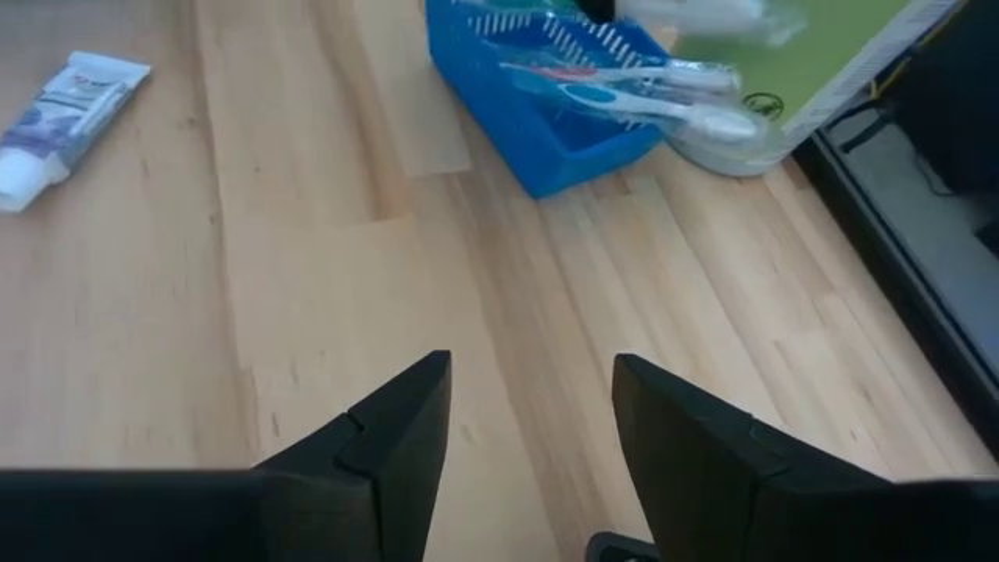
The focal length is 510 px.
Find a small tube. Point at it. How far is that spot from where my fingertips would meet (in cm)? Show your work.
Where the fingertips would meet: at (544, 370), depth ≈ 10.9 cm
Small tube: at (47, 141), depth ≈ 22.0 cm
Ahead = object depth - fingertip depth = 22.0 - 10.9 = 11.1 cm
Right of the fingertips ≈ -20.6 cm
Down from the fingertips ≈ -8.1 cm
Total distance = √(ahead² + right² + down²) = √(11.1² + (-20.6)² + (-8.1)²) = 24.8 cm
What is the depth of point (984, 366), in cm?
30.0
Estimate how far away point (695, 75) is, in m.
0.266
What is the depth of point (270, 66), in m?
0.291
